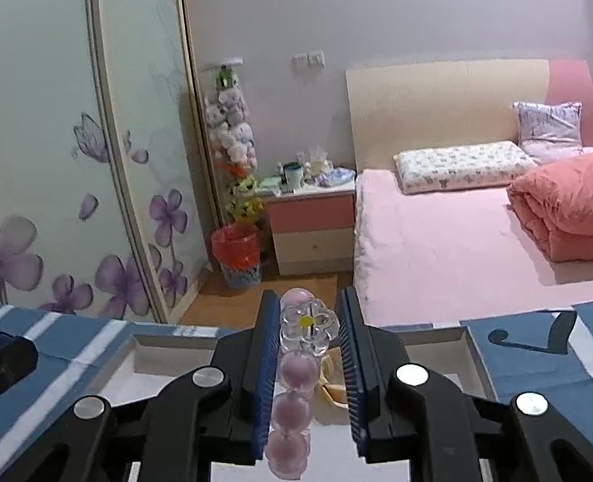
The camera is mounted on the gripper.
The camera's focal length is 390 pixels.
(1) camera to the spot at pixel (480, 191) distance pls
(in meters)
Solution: Around 1.566 m.
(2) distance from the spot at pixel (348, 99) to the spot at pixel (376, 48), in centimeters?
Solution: Looks like 32.7 cm.
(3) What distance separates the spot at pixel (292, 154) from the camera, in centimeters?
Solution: Roughly 221.6 cm from the viewpoint.
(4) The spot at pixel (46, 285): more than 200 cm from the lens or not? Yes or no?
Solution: no
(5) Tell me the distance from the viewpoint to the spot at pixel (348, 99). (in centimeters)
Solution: Maybe 204.8 cm.
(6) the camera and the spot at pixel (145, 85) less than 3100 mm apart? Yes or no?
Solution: yes
